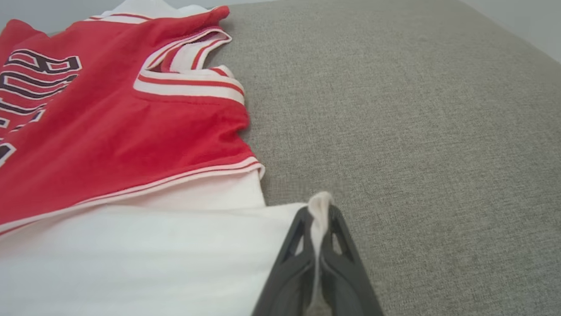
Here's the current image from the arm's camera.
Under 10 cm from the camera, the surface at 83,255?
No.
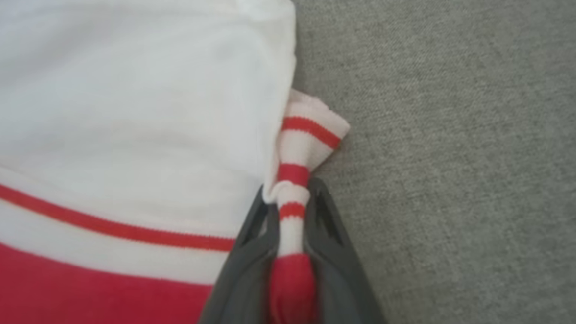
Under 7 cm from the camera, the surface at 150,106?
No.
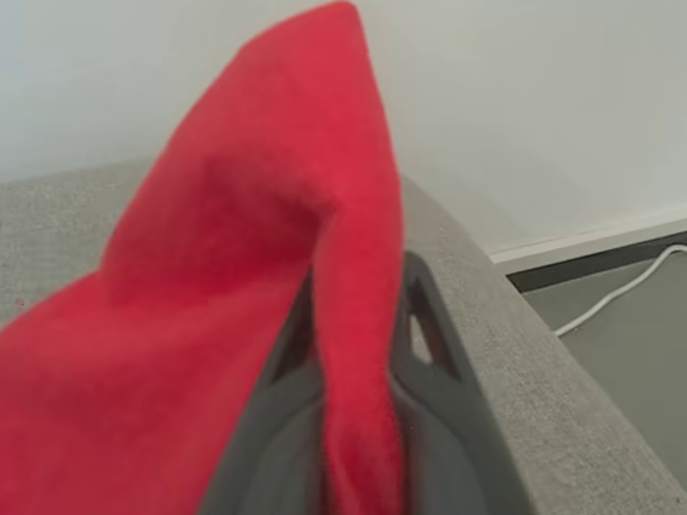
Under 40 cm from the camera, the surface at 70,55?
No.
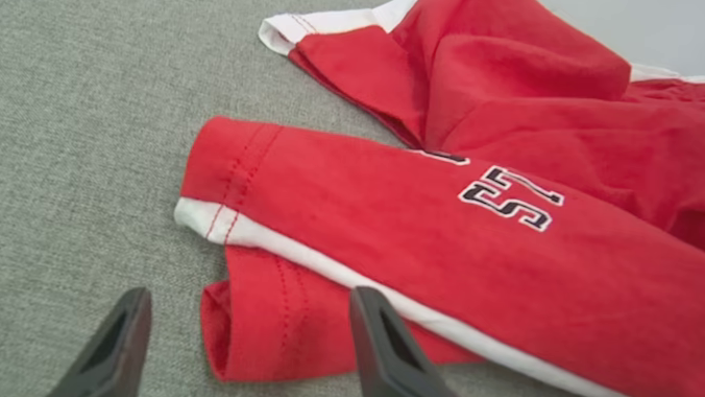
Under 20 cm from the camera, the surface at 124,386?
Yes.
